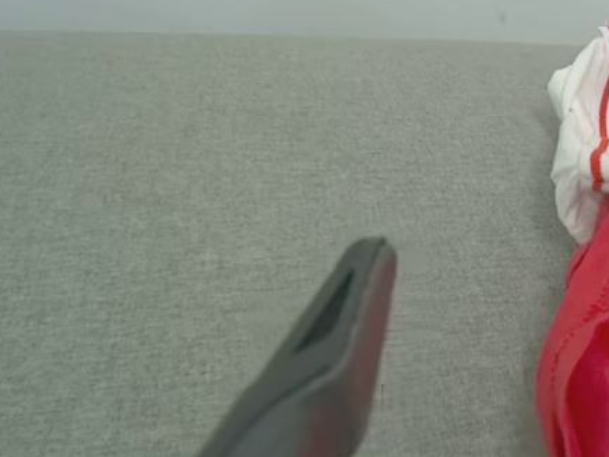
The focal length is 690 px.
Of the point at (14, 154) and the point at (509, 217), nearest the camera position is the point at (509, 217).
The camera sees the point at (154, 111) at a depth of 32.6 cm.
Looking at the point at (185, 397) and the point at (9, 217), the camera sits closer to the point at (185, 397).
The camera sees the point at (349, 108) at a depth of 32.7 cm.
In camera coordinates, the point at (460, 146) has a depth of 29.9 cm.
The estimated distance from the point at (185, 397) to the point at (14, 154) is 14.0 cm.
